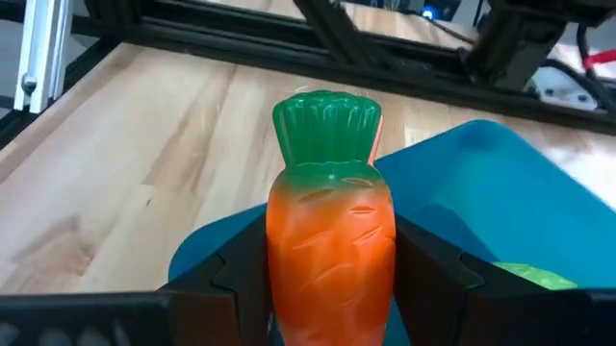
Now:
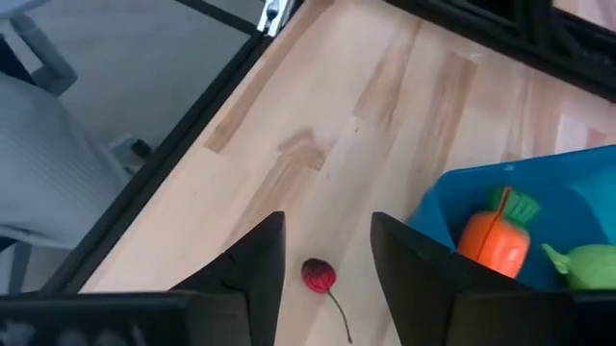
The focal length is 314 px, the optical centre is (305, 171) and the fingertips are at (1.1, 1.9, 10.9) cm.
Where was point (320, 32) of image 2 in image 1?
[105, 98]
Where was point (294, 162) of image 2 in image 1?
[39, 273]
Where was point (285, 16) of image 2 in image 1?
[51, 88]
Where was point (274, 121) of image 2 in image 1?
[16, 219]
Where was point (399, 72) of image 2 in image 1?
[210, 123]
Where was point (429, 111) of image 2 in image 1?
[250, 157]
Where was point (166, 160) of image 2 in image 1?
out of view
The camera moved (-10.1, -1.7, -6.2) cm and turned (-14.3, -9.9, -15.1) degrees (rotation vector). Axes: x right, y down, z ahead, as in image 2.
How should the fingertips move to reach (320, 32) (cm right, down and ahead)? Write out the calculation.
Same point in image 1: (105, 98)
Lens distortion: small
With the camera's turn undone = (105, 98) rotated by (14.3, 9.9, 15.1) degrees = (193, -26)
Parallax in x = 193 - 320 = -127 px
Pixels from centre = 193 - 305 = -112 px
Depth = (focal length * move right - pixels from centre * move ahead) / parallax = (314 * (-10.1) - (-112) * (-6.2)) / (-127) = (-3171.4 - 694.4) / (-127) = -3865.8 / (-127) = 30.4 cm
Right of the camera: about 1.4 cm
Down from the camera: about -13.6 cm
From the fingertips = (right, down, depth) - fingertips = (1.4, -13.6, 30.4) - (1.1, 1.9, 10.9) = (0.3, -15.5, 19.5) cm
Would the fingertips close on that exact spot? no
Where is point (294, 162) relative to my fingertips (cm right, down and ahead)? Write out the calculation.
Same point in image 1: (39, 273)
Lens distortion: small
With the camera's turn undone = (39, 273) rotated by (14.3, 9.9, 15.1) degrees = (120, 130)
Parallax in x = 120 - 294 = -174 px
Pixels from centre = 120 - 305 = -185 px
Depth = (focal length * move right - pixels from centre * move ahead) / parallax = (314 * (-10.1) - (-185) * (-6.2)) / (-174) = (-3171.4 - 1147) / (-174) = -4318.4 / (-174) = 24.8 cm
Right of the camera = (x - centre x) * depth / focal length = (294 - 305) * 24.8 / 314 = -0.9 cm
Down from the camera = (y - centre y) * depth / focal length = (162 - 171) * 24.8 / 314 = -0.7 cm
From the fingertips = (right, down, depth) - fingertips = (-0.9, -0.7, 24.8) - (1.1, 1.9, 10.9) = (-2.0, -2.6, 13.9) cm
Would the fingertips close on that exact spot? no
